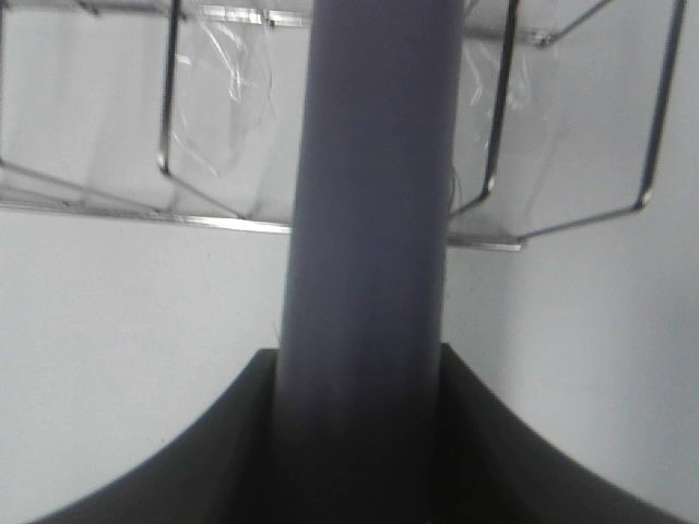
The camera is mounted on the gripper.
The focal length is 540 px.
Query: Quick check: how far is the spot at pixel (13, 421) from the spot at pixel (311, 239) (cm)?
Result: 22.7
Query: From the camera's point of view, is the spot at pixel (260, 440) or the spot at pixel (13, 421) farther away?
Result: spot at pixel (13, 421)
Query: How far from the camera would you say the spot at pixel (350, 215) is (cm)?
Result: 9.1
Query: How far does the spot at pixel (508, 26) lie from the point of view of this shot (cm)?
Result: 23.1
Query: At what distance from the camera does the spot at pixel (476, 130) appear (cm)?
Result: 23.5
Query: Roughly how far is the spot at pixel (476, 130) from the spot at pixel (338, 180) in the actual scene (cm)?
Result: 15.9
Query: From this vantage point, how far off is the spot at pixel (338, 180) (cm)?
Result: 9.1
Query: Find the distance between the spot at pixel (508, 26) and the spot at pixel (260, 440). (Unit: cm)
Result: 20.9
